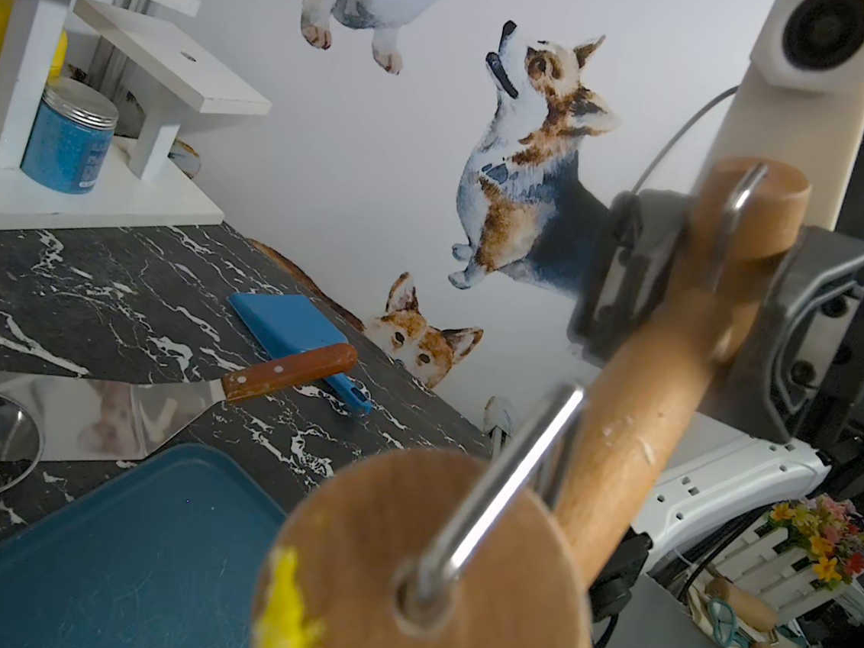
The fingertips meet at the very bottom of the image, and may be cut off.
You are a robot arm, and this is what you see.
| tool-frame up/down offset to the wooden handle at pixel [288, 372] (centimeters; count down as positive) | 17.6 |
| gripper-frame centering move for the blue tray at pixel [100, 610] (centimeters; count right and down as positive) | -18.3, 17.0 |
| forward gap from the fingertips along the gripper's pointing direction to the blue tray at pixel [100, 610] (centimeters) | 12.8 |
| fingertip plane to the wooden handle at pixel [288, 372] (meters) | 0.382 |
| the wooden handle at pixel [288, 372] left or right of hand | left |
